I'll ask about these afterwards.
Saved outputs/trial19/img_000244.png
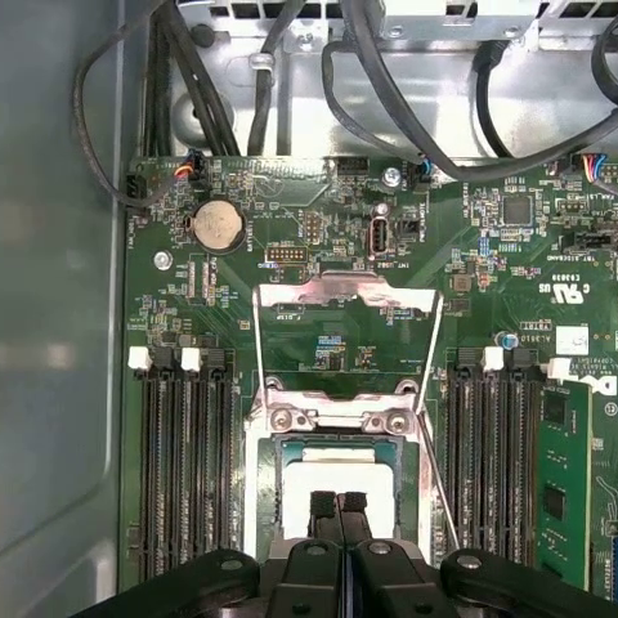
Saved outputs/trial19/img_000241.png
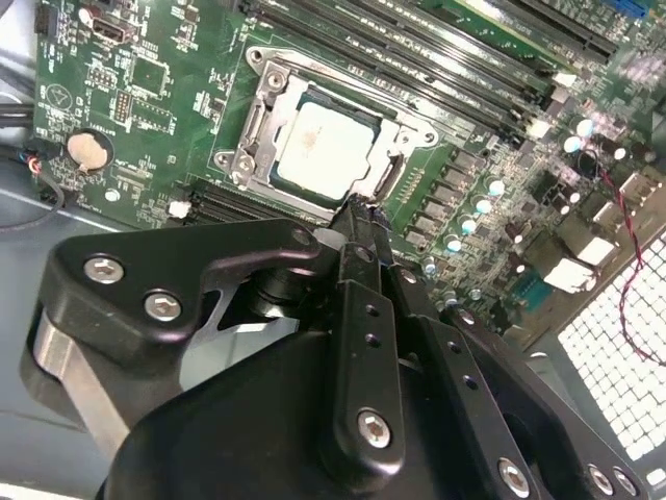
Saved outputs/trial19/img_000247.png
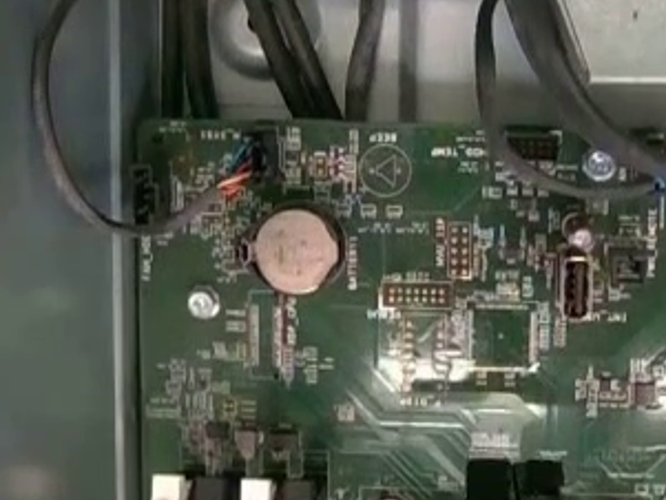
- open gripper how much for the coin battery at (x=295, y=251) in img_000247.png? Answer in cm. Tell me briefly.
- About 2.1 cm across.
